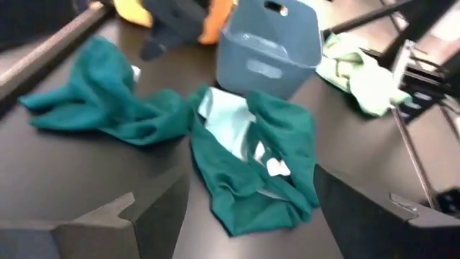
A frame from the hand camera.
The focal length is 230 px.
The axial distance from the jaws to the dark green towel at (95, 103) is 21.5 centimetres.
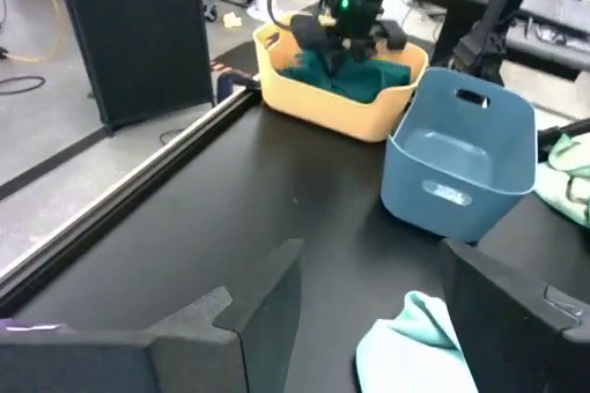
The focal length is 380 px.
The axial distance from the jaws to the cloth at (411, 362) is 16.6 centimetres.
